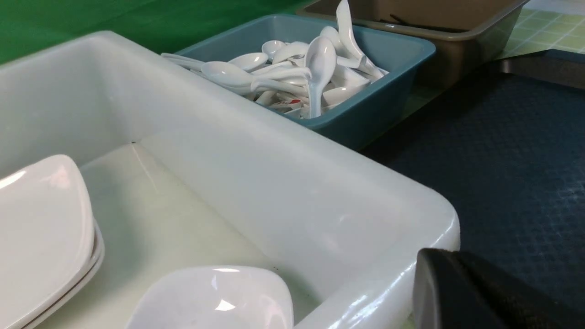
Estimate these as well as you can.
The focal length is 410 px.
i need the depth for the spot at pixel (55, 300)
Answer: 33.1 cm
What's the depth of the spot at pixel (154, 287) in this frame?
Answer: 32.9 cm
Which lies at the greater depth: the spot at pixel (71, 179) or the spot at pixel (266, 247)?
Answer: the spot at pixel (71, 179)
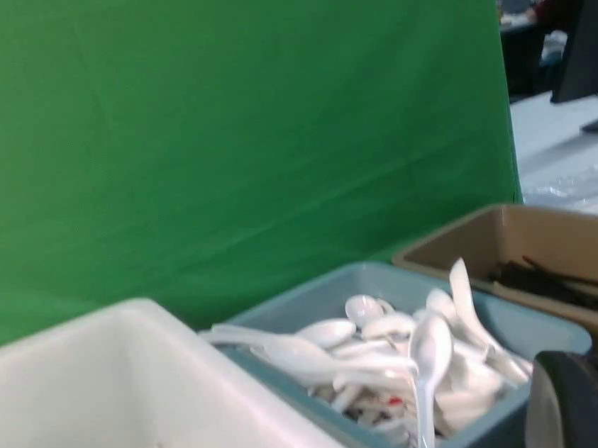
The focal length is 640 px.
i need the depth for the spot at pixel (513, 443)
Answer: 50.0 cm
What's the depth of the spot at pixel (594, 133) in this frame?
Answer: 148.6 cm
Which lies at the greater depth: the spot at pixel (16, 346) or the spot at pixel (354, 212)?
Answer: the spot at pixel (354, 212)
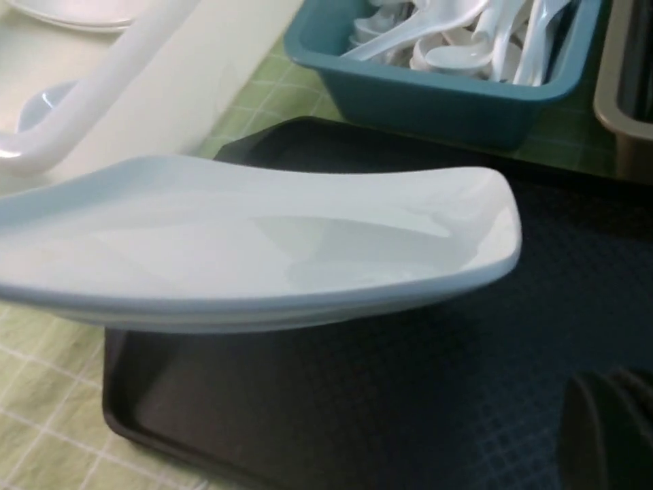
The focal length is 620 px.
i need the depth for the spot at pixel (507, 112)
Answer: 46.1 cm
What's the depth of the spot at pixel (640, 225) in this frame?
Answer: 45.3 cm
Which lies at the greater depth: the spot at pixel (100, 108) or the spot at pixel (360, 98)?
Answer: the spot at pixel (360, 98)
